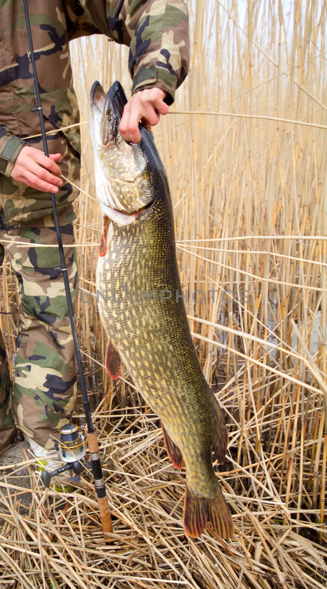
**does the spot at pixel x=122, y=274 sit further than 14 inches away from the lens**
yes

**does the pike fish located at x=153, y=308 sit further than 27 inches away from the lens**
yes

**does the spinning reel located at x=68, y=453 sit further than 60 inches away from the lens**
no

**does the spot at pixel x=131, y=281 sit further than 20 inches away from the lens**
yes

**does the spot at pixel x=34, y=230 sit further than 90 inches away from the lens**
no

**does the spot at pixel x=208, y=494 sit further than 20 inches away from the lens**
yes

